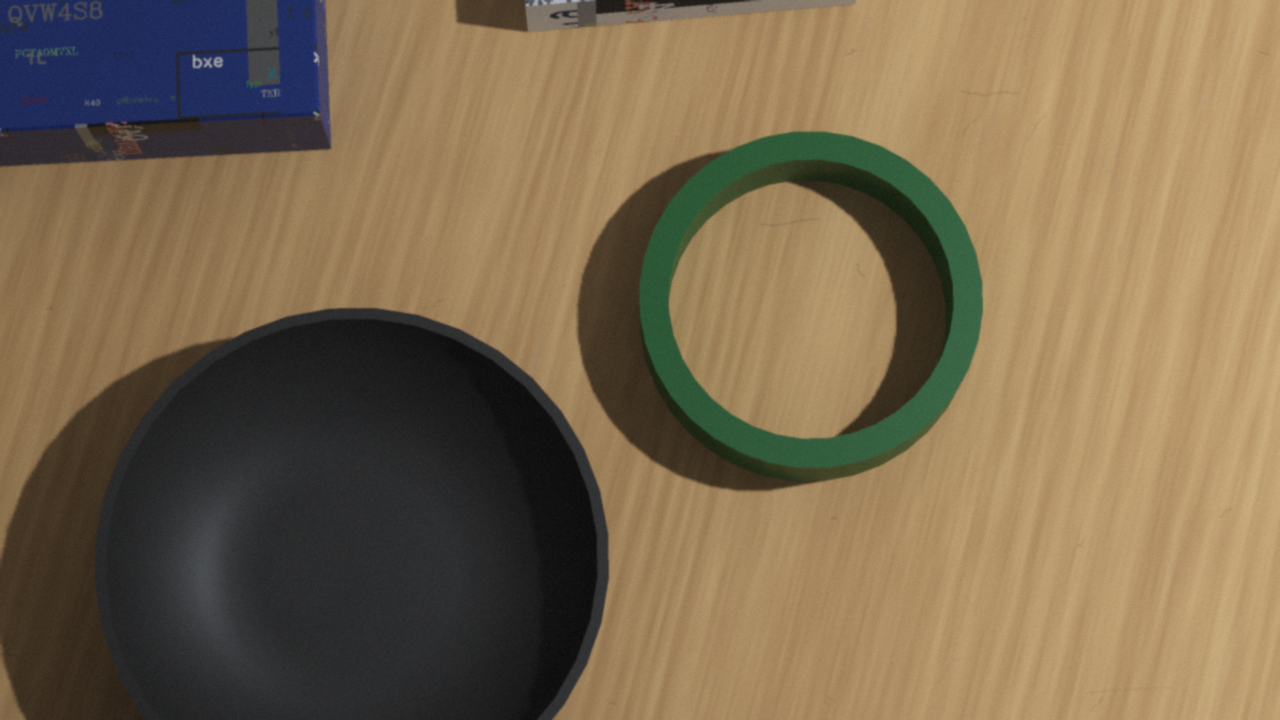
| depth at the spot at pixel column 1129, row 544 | 95.5 centimeters |
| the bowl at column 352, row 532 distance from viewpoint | 95.1 centimeters |
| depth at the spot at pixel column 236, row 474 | 95.1 centimeters |
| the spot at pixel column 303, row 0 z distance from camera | 94.3 centimeters |
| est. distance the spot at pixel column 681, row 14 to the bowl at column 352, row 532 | 16.9 centimeters |
